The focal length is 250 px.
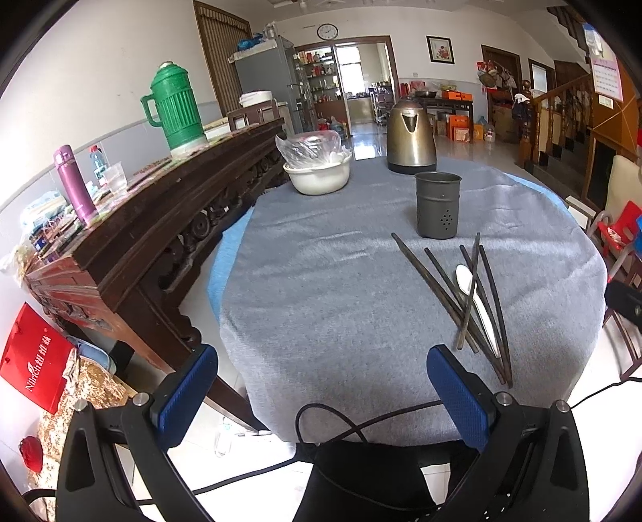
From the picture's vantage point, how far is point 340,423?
0.213 m

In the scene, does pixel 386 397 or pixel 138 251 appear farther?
pixel 138 251

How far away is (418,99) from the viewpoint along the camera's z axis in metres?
3.094

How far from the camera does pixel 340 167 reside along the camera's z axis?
56.8cm

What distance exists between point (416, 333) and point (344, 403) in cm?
11.7

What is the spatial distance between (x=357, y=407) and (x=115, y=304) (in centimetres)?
35.0

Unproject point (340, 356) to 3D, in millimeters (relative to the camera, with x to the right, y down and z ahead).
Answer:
(22, 92, 268)

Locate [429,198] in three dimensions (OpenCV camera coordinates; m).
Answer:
(0.174, -0.123, 0.353)

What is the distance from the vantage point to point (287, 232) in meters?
0.493

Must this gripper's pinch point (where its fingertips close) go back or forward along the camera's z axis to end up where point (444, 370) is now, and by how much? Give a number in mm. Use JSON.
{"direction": "back", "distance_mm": 44}

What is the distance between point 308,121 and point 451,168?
9.840 feet

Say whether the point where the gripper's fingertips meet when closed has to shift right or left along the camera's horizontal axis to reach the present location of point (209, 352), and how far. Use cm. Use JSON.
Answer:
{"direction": "left", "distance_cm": 4.8}

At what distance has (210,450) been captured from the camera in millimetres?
568

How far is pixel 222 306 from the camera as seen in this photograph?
36.0 centimetres

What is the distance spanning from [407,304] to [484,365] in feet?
0.421

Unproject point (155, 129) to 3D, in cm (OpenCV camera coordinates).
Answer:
(-116.9, -103.9, 122.3)

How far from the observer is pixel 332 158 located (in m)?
0.548

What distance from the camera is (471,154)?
8.442 ft

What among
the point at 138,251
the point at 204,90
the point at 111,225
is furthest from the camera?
the point at 204,90

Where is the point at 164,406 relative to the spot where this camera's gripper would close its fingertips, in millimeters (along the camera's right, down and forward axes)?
(-50, 7, -71)

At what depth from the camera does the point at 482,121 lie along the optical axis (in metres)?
3.212

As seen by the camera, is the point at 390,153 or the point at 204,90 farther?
the point at 204,90

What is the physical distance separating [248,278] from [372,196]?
349mm

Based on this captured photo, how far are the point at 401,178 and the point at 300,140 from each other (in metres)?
0.292

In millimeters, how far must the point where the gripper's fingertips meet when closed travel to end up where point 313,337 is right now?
169

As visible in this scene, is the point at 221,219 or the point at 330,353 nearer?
the point at 330,353

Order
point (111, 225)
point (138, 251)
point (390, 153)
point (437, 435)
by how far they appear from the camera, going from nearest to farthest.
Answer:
point (437, 435) < point (111, 225) < point (138, 251) < point (390, 153)
